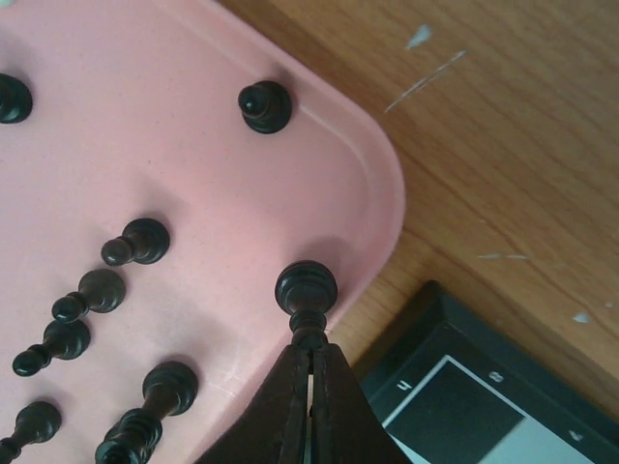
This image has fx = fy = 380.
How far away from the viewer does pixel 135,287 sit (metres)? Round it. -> It's 0.13 metres away.
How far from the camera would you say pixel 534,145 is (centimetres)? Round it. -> Roughly 12 centimetres from the viewpoint.
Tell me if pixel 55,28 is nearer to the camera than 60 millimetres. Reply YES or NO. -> NO
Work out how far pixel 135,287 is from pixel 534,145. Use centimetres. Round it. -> I'd say 14 centimetres.
